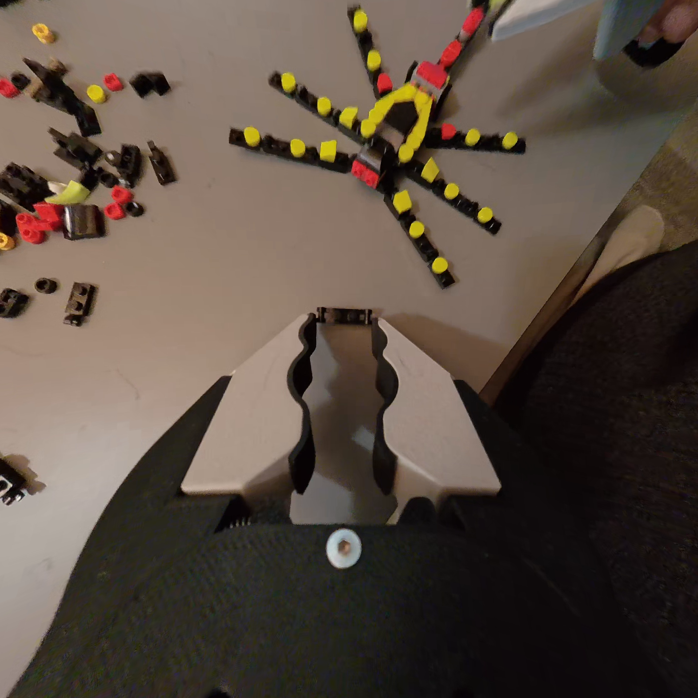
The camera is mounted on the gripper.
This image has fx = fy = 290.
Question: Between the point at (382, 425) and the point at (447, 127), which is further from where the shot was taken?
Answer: point at (447, 127)

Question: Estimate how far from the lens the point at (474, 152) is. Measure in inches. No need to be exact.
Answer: 7

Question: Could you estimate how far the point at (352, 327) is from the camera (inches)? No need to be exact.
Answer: 6

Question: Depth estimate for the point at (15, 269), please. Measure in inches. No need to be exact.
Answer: 6

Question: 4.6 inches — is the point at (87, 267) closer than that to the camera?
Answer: no

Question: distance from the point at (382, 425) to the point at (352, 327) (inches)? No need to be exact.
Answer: 4

